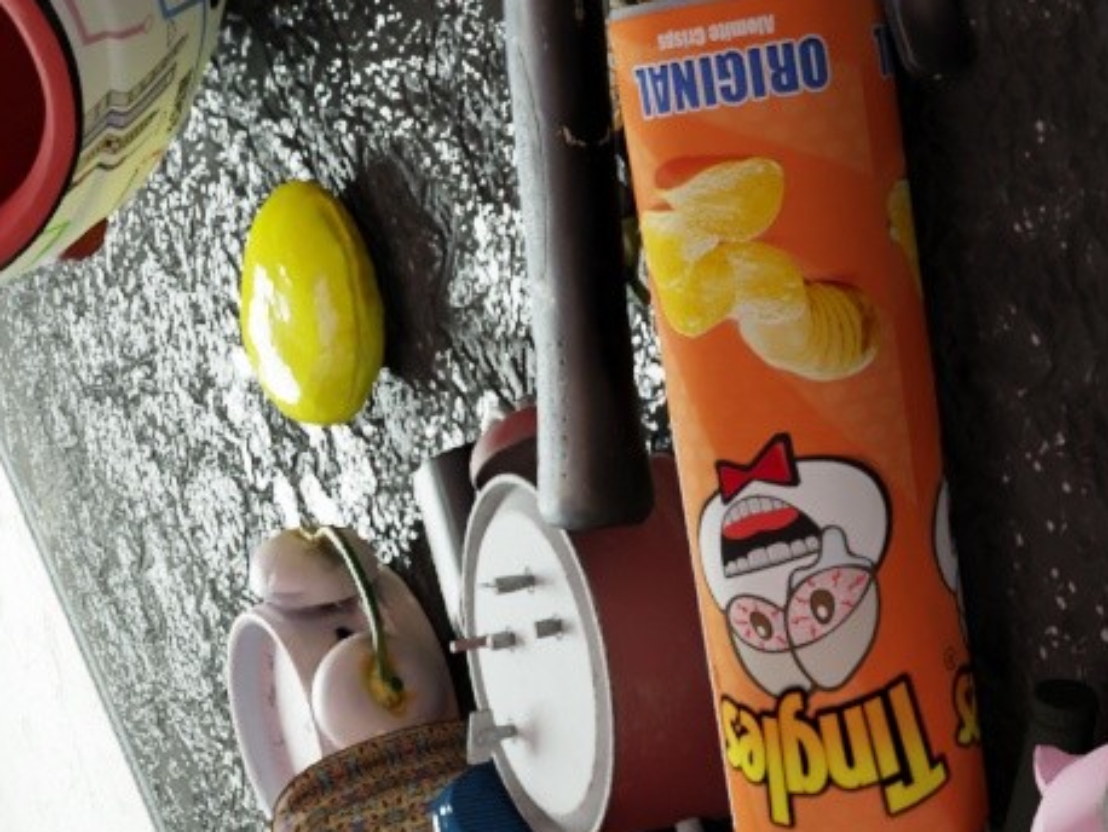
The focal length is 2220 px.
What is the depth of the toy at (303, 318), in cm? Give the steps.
Opposite edges: (310, 180), (310, 426)
Actual size ~ 9.2 cm
Apparent size = 426 - 180 = 246 px
Distance from the camera = focal length * actual size / apparent size = 2220 * 9.2 / 246 = 83.0 cm
